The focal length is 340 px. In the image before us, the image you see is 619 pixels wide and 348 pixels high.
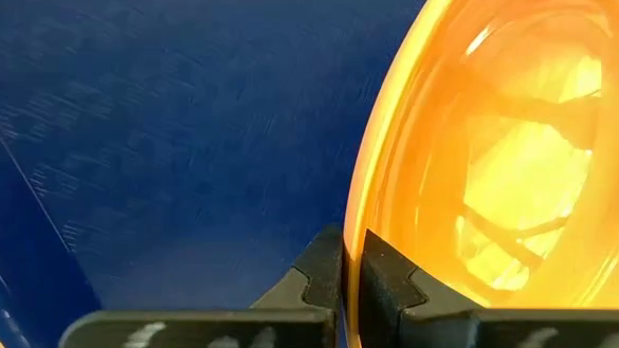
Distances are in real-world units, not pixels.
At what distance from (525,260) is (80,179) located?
185mm

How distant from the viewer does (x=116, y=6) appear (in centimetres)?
12.8

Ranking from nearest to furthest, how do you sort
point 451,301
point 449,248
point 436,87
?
point 451,301, point 436,87, point 449,248

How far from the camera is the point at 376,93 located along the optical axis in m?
0.163

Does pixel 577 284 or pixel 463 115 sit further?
pixel 577 284

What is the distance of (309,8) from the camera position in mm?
150

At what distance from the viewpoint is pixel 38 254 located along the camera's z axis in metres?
0.121

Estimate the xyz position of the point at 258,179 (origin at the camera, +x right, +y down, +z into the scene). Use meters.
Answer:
(-0.022, 0.002, 0.150)

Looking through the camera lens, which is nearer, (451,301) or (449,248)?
(451,301)

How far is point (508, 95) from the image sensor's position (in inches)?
5.19

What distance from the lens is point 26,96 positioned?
12.2cm

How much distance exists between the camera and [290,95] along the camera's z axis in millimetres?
151

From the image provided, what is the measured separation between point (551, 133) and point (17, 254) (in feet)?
0.675

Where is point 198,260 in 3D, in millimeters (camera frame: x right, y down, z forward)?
(-47, 37, 145)

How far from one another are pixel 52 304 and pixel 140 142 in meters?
0.065

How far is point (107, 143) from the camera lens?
0.131 meters

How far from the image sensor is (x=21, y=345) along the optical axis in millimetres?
112

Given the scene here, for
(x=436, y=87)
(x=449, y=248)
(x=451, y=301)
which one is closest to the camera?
(x=451, y=301)

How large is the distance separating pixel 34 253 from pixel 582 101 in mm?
218

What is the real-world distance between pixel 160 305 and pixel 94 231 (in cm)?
4.0

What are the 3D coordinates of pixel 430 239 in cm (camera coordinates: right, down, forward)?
(4.8, 2.6, 13.5)

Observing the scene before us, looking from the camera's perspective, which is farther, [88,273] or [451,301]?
[88,273]
